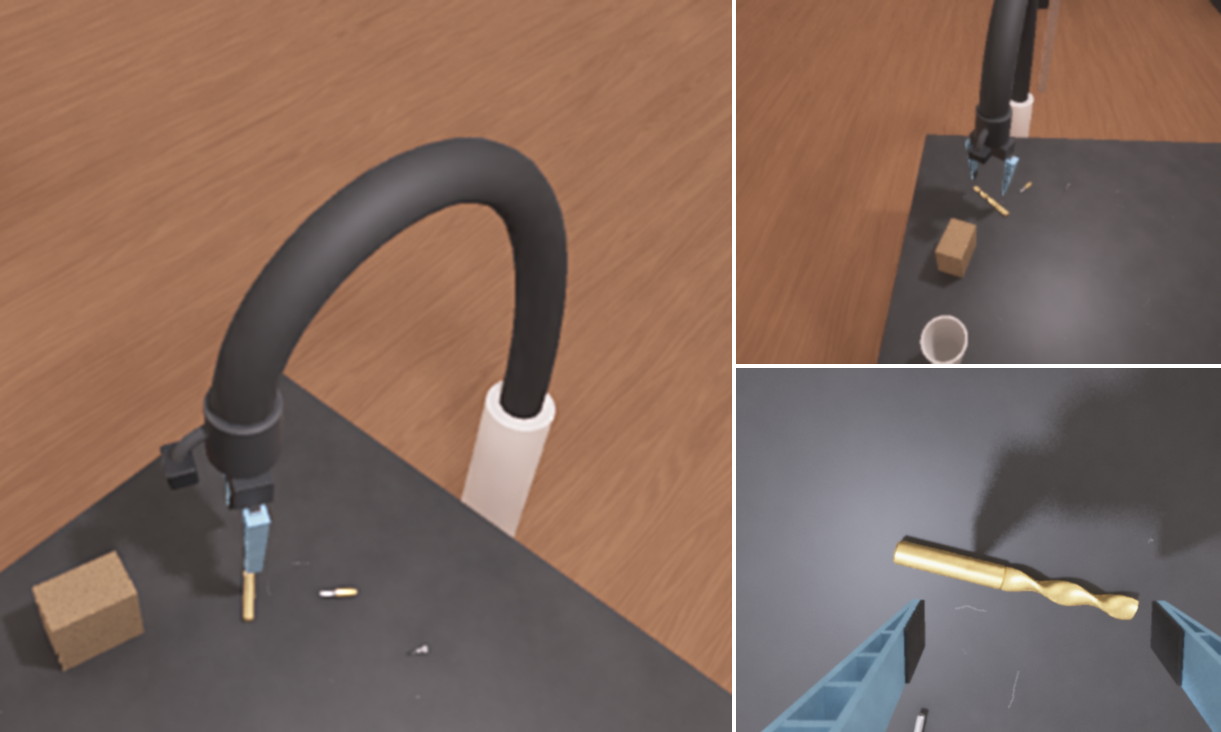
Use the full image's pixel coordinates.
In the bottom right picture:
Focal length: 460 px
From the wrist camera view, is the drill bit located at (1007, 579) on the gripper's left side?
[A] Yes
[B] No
A
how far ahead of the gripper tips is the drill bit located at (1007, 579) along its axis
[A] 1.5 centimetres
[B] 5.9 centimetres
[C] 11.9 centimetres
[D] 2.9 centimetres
B
